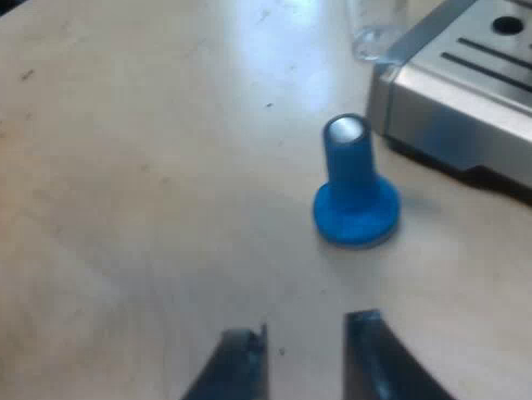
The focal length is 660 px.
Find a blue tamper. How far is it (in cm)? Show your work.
Position in the image: (355, 191)
Edge pixels: (356, 114), (356, 247)
Size in the image = 247 - 114 = 133 px
True size ~ 7.5 cm
Depth = focal length * true size / size in the image = 660 * 7.5 / 133 = 37.2 cm
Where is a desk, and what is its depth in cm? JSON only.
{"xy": [99, 164], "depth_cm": 45.7}
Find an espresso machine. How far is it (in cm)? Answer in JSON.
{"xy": [502, 100], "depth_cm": 35.0}
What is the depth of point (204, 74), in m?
0.502
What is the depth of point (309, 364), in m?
0.334
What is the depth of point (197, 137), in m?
0.458
